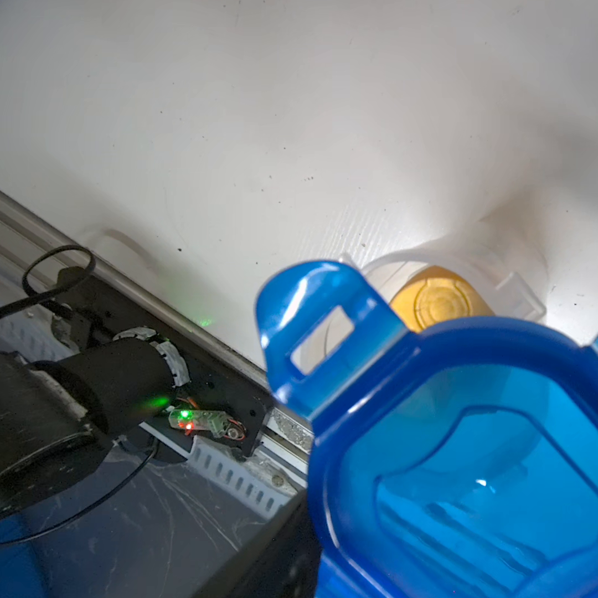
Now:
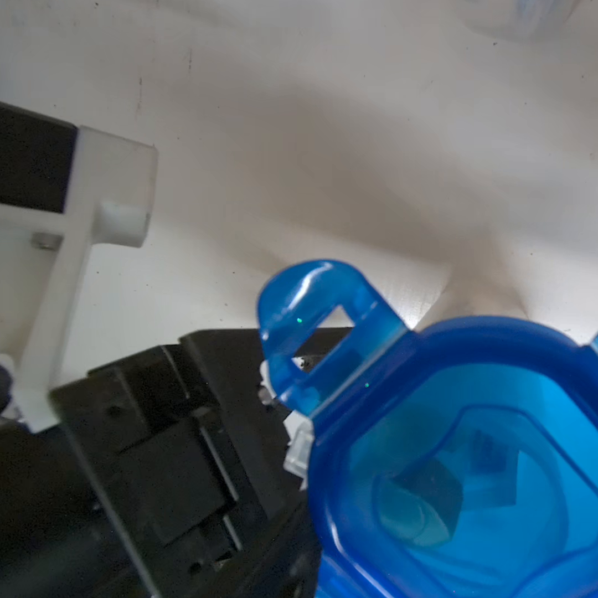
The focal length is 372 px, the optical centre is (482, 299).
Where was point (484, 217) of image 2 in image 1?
[532, 163]
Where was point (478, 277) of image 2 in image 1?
[510, 220]
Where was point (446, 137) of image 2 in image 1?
[515, 73]
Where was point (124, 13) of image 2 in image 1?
out of view
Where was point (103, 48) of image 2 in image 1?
out of view
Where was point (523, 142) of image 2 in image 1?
[589, 99]
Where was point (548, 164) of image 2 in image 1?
out of view
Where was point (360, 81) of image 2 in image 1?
out of view
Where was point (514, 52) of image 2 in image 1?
out of view
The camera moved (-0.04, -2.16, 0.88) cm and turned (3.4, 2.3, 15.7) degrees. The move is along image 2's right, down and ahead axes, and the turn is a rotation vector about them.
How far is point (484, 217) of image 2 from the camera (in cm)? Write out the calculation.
Match in image 1: (532, 163)
Lens distortion: small, but non-square pixels can throw off triangulation
Depth ≈ 22.1 cm
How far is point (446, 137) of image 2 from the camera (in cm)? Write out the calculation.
Match in image 1: (515, 73)
Lens distortion: small, but non-square pixels can throw off triangulation
Depth ≈ 21.2 cm
